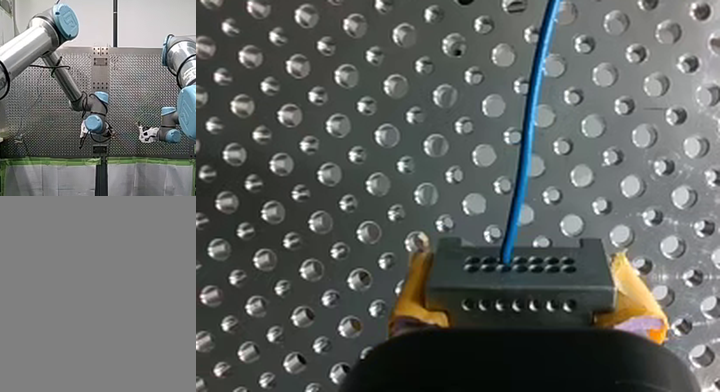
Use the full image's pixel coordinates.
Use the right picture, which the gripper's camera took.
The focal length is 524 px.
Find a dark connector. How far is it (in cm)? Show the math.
Pixel: (519, 291)
Endpoints: (427, 282), (614, 283)
Apparent size = sqrt((614 - 427)**2 + (283 - 282)**2) = 187 px
Real size ~ 4.1 cm
Depth = focal length * real size / apparent size = 524 * 4.1 / 187 = 11.5 cm
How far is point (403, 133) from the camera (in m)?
0.211
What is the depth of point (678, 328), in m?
0.211
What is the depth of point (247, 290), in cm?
21.9
